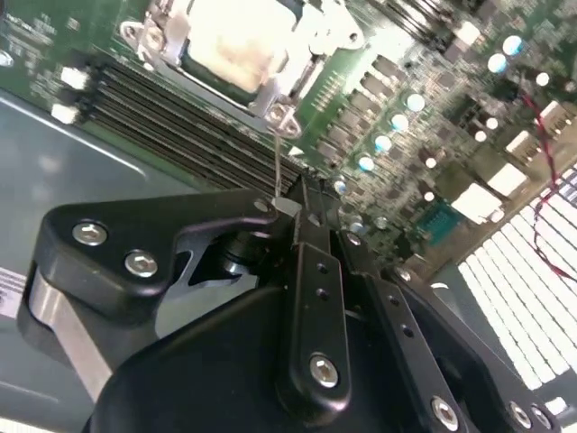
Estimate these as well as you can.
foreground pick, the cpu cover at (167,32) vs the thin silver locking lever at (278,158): the cpu cover
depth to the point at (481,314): 0.176 meters
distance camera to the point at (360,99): 0.184 meters
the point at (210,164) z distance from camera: 0.210 meters
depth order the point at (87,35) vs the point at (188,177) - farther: the point at (188,177)
